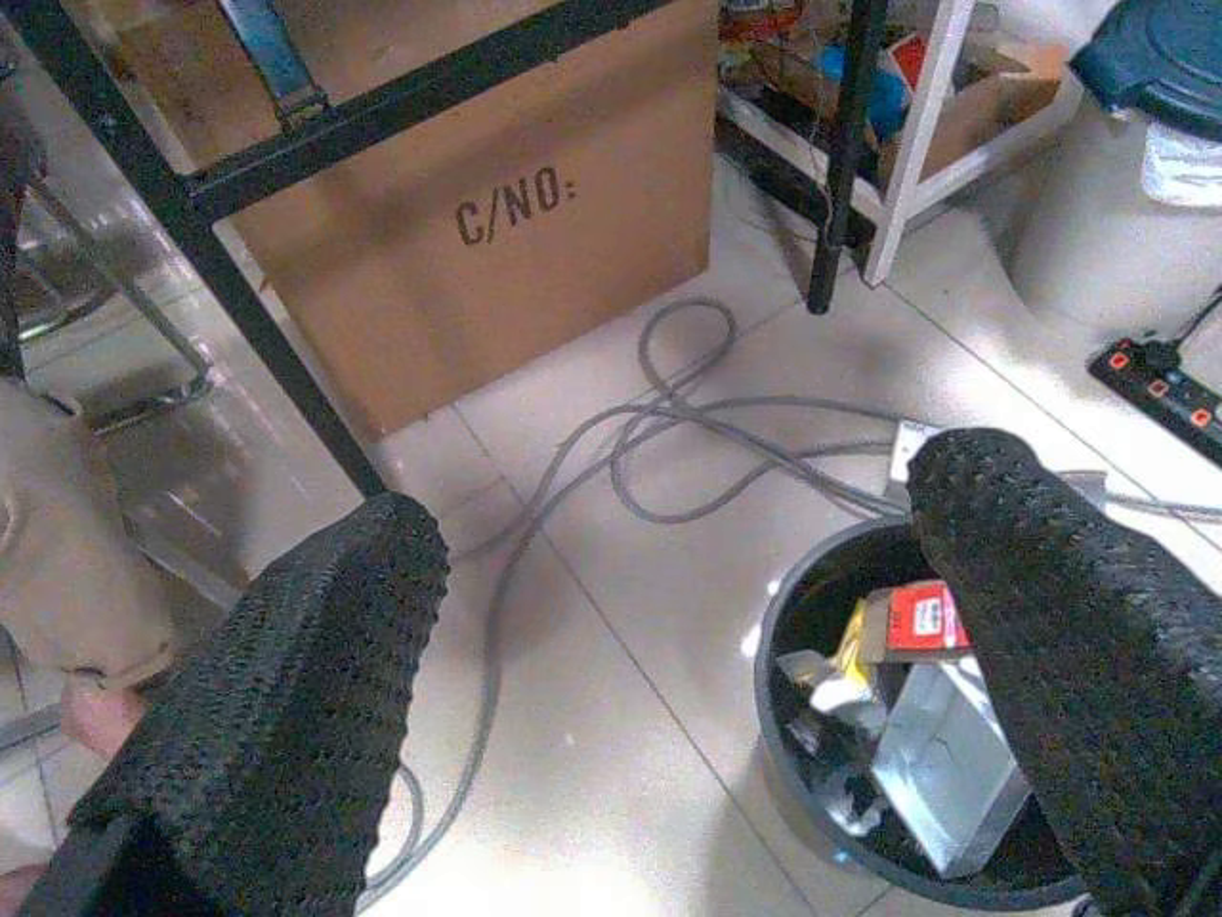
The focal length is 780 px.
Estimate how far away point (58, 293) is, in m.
1.016
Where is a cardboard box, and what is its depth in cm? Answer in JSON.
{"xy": [489, 234], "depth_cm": 76.4}
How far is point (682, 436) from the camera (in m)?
0.890
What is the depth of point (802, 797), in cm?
46.1
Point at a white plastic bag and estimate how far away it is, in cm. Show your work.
Position in the image: (1180, 170)
Edges: (1180, 206), (1187, 133)
Size in the image = sqrt((1187 - 1180)^2 + (206 - 133)^2) = 73 px
True size: about 6.4 cm
Distance = focal length * true size / size in the image = 780 * 6.4 / 73 = 68.4 cm
